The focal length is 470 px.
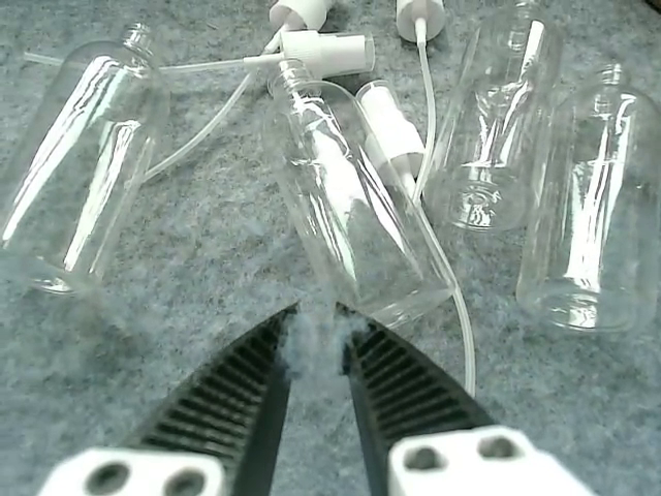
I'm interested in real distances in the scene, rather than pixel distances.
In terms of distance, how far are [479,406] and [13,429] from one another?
15.1 cm

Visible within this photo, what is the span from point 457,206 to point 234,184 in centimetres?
9.1

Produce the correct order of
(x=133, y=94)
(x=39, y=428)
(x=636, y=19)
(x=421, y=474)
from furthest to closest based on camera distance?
(x=636, y=19) → (x=133, y=94) → (x=39, y=428) → (x=421, y=474)

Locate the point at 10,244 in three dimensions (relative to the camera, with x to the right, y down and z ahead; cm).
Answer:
(-9.8, -0.1, 14.2)

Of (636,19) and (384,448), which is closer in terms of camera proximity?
(384,448)

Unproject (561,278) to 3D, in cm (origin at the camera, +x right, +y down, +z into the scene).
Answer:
(8.2, 1.1, 16.8)

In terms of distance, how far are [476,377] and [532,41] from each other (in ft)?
0.448

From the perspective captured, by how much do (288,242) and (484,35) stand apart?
0.124 meters

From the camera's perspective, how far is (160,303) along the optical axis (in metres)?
0.174

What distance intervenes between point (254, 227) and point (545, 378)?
0.402 feet

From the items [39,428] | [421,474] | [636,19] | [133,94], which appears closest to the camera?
[421,474]

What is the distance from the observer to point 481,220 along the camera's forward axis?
0.183 meters

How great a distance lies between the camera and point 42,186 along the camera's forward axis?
15.1 centimetres

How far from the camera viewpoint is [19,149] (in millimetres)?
158

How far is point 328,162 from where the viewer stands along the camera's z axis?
0.548ft

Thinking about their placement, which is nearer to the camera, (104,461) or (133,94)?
(104,461)

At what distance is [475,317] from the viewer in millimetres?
175

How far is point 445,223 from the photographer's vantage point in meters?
0.190

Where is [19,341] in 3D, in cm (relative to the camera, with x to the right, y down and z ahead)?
(-11.1, 3.3, 16.6)

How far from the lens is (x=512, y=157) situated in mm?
170

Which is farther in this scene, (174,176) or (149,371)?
(174,176)

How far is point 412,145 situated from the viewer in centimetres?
18.4
